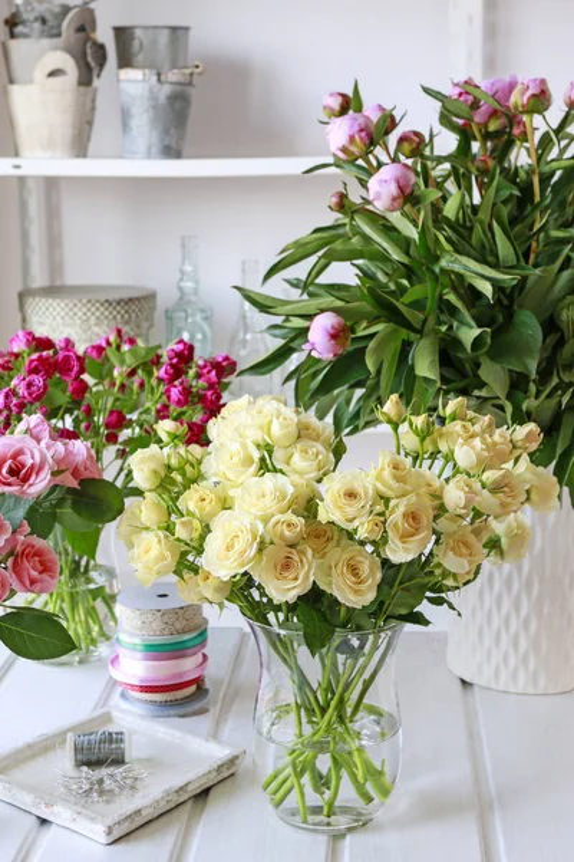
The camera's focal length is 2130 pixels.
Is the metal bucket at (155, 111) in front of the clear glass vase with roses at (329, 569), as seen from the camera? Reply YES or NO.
NO

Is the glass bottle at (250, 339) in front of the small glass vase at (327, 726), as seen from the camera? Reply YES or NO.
NO

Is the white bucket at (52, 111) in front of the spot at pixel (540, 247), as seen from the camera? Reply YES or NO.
NO

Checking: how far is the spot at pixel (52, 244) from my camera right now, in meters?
Close to 3.573m.

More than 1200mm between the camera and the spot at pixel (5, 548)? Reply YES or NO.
YES

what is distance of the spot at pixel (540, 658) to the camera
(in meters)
Somewhere near 2.462m.

